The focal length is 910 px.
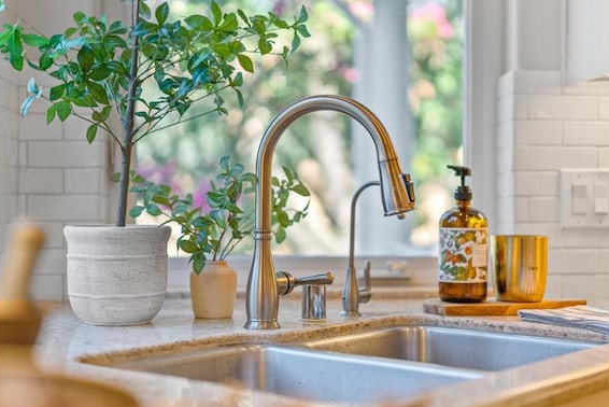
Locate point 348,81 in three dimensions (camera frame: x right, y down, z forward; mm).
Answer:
(112, -315, 2343)

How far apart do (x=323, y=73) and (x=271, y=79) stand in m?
0.14

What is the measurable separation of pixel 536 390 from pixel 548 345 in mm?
590

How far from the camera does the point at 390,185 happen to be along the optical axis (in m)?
1.55

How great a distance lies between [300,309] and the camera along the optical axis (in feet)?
6.52

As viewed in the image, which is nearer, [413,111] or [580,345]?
[580,345]

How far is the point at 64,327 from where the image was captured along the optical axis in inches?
63.4

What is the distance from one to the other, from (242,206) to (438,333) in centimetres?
66

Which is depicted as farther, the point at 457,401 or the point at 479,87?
the point at 479,87

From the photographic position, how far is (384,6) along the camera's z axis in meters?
2.36

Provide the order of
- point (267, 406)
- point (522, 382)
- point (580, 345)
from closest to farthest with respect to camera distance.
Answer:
1. point (267, 406)
2. point (522, 382)
3. point (580, 345)

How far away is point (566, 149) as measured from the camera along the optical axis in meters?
2.24

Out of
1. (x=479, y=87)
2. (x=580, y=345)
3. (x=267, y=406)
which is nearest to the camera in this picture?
(x=267, y=406)

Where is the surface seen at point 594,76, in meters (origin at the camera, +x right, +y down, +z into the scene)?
(0.68, -0.30, 2.13)

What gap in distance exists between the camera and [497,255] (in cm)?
192

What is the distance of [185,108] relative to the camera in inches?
66.5

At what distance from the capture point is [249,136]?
7.54ft

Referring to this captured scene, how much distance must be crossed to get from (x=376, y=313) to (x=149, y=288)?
0.48 metres

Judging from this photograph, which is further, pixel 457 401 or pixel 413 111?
pixel 413 111

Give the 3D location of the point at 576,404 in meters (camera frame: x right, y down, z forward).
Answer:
(0.35, 0.26, 1.16)

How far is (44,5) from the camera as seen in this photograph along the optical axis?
2071mm

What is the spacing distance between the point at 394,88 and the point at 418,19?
19 cm

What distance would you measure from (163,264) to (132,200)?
22.2 inches
